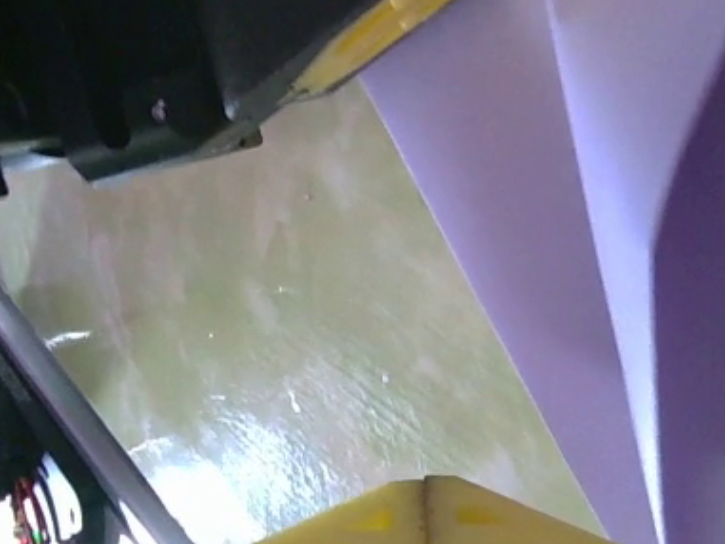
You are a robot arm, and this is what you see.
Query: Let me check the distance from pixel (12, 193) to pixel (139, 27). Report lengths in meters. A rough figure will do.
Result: approx 0.30 meters
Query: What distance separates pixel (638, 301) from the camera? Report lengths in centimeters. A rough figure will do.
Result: Looks like 11 centimeters.
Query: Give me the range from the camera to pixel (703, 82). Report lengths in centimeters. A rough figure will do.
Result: Its depth is about 10 centimeters.
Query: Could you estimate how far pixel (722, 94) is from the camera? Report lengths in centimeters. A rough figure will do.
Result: 10 centimeters, roughly.
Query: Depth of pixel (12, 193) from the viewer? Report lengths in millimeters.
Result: 348 millimeters, roughly.
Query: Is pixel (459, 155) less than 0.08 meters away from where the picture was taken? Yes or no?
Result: No.
